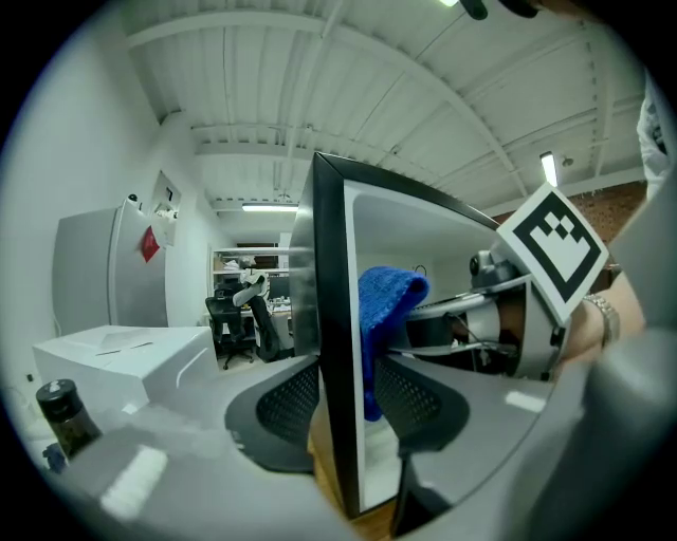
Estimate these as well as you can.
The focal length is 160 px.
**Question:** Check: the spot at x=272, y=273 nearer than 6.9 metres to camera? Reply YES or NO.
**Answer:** YES

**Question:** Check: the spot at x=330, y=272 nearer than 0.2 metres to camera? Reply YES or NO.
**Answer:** YES

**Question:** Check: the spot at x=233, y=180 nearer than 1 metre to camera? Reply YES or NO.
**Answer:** NO

